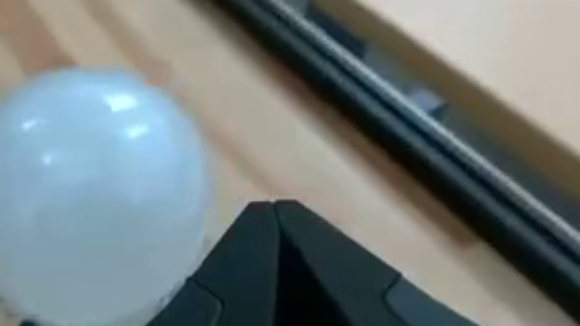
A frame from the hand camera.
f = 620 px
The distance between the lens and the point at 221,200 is 30.4 centimetres.
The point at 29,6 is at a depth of 40.5 centimetres.
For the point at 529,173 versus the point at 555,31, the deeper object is the point at 555,31.
